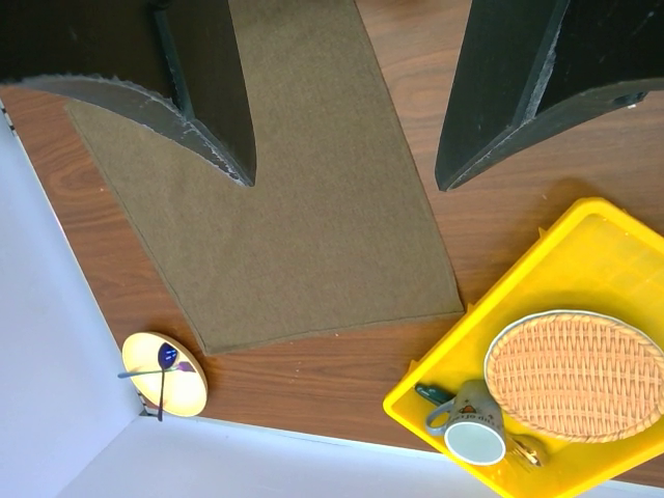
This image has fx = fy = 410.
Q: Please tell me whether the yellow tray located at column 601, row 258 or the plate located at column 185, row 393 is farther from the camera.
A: The plate.
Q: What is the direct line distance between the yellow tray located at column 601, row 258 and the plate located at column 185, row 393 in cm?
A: 73.9 cm.
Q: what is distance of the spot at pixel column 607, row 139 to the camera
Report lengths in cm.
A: 38.4 cm.
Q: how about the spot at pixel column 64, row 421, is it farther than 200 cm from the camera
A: No.
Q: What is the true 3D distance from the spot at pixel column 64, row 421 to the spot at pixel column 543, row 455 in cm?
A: 86.0 cm.
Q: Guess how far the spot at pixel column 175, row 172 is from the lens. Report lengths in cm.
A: 59.8 cm.
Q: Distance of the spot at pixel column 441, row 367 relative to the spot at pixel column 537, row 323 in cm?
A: 16.7 cm.
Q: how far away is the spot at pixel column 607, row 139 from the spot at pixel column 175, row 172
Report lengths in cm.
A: 53.7 cm.
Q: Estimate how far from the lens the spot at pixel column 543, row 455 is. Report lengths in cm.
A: 53.7 cm.
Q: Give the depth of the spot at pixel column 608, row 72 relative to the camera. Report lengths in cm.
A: 5.7 cm.
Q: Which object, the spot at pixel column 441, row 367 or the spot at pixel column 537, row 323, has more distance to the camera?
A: The spot at pixel column 441, row 367.
